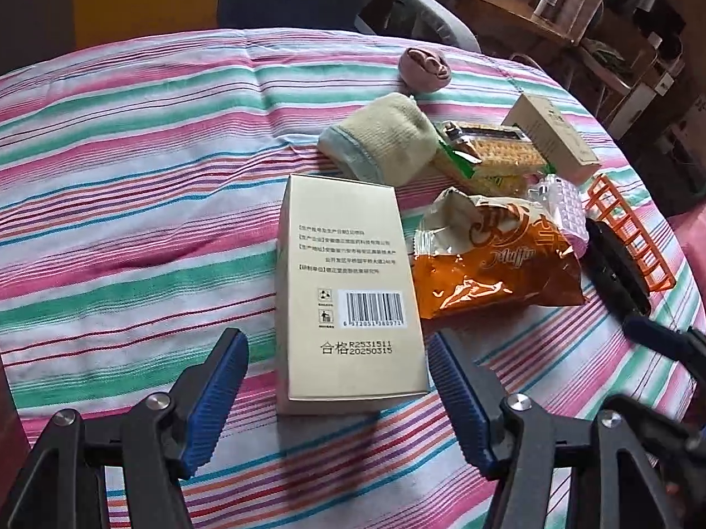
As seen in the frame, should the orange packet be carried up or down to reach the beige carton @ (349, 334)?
down
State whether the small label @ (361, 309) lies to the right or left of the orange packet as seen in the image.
left
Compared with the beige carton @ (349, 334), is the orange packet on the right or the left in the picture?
right
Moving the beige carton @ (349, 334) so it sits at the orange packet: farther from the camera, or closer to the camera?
farther
